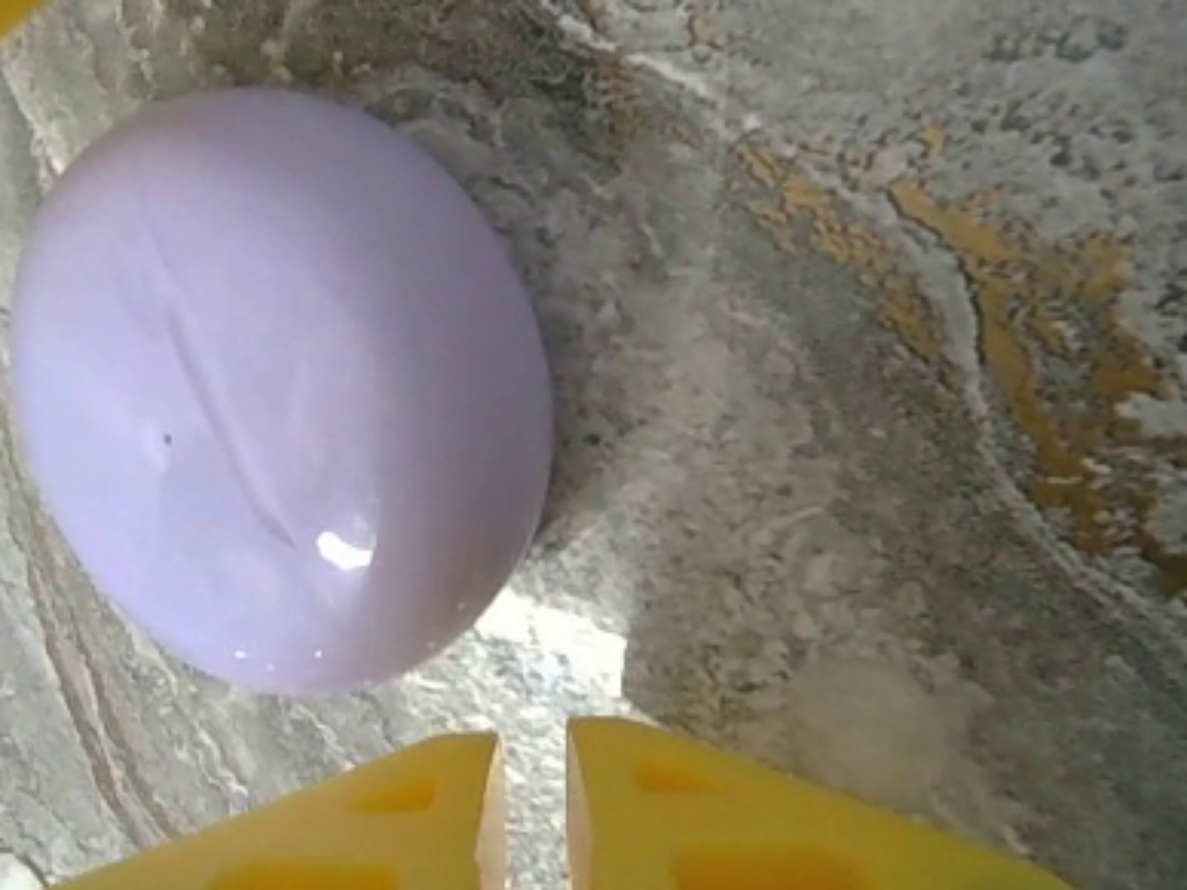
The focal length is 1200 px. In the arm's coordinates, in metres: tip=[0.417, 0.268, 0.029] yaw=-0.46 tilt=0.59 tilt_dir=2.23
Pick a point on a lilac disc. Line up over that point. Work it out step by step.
Lilac disc: pixel (282, 386)
Where the gripper would land: (596, 716)
Error right in the picture ≈ -0.020 m
Error up in the picture ≈ 0.030 m
Picture right, in the arm's axes = (cos(yaw), sin(yaw)) = (cos(-0.46), sin(-0.46)) = (0.896, -0.444)
Picture up, in the arm's axes = (-sin(yaw), cos(yaw)) = (0.444, 0.896)
Move = error right × picture right + error up × picture up = -0.020 × (0.896, -0.444) + 0.030 × (0.444, 0.896) = (-0.005, 0.036) m
New position = tip + move = (0.417, 0.268) + (-0.005, 0.036) = (0.412, 0.304) m
Distance to move = √((-0.005)² + 0.036²) = 0.036 m
Lined up already (within 0.02 m)? 0.036 ≥ 0.02, so no
